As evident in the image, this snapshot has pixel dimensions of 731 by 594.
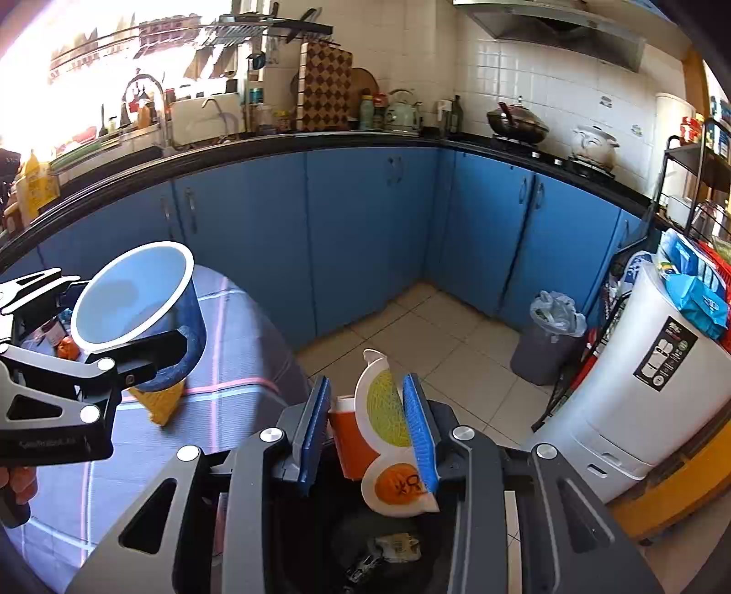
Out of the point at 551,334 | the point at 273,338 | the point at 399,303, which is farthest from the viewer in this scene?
the point at 399,303

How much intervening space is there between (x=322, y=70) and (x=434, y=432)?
130.7 centimetres

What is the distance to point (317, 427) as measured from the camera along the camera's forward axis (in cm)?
8.3

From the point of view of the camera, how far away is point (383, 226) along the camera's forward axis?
1052 mm

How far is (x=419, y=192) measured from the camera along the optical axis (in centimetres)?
111.7

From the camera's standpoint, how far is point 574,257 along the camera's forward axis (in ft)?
2.81

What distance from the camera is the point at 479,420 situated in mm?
854

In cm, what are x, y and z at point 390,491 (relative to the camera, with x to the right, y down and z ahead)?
(0.9, 6.6, 8.6)

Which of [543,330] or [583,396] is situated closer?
[583,396]

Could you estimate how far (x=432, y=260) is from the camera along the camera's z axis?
1.40 meters

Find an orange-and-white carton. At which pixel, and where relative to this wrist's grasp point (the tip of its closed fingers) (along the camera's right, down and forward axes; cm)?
(389, 434), offset (0.8, 1.0, -3.3)

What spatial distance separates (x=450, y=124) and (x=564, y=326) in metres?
1.25

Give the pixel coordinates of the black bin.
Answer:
(379, 548)

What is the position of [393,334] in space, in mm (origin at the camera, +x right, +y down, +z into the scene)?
(120, 106, 1197)

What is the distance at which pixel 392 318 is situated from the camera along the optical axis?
1276mm

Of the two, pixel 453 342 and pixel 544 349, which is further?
pixel 453 342

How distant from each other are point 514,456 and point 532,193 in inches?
44.55

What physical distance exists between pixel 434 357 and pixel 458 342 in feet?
0.51

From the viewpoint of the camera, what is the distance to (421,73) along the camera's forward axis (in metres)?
1.12
